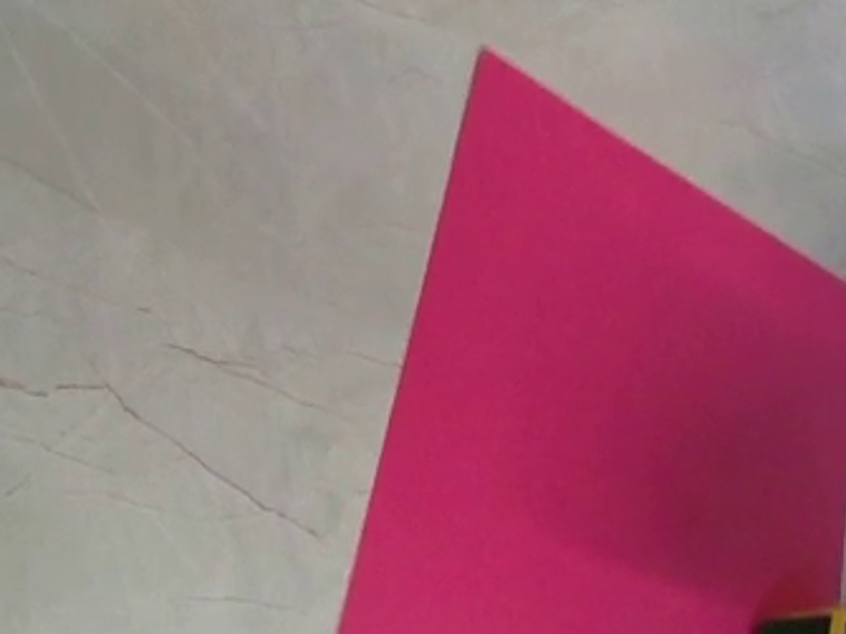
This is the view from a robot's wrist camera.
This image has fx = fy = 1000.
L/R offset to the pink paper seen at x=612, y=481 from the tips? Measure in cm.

Best guess: 7.1 cm to the right.

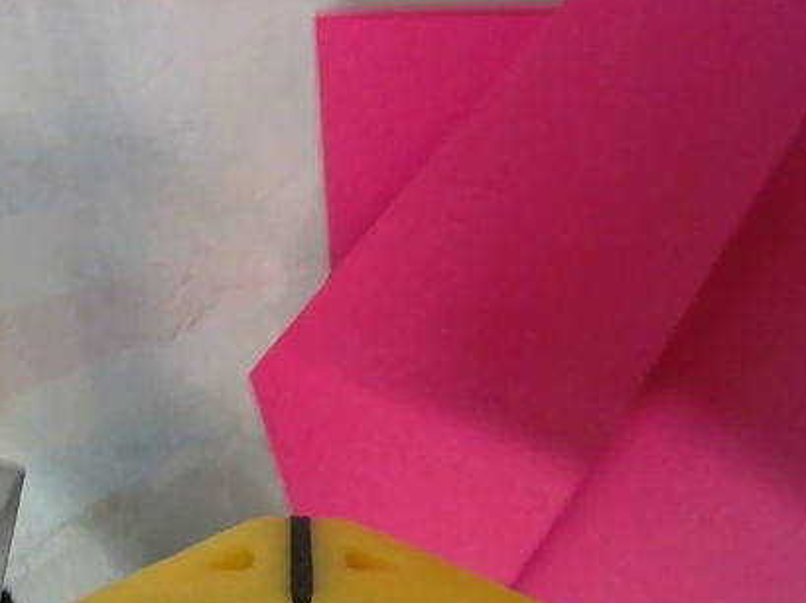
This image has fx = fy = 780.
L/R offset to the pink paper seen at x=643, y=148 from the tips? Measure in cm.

Best guess: 3.7 cm to the right.

